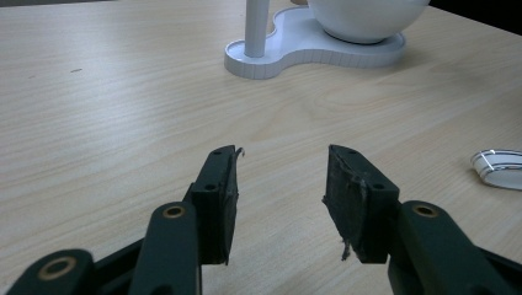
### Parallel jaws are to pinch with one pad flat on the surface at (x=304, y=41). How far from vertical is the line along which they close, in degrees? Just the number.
1

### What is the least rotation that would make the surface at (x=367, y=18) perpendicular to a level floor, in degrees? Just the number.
21

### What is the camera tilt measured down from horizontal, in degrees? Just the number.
43

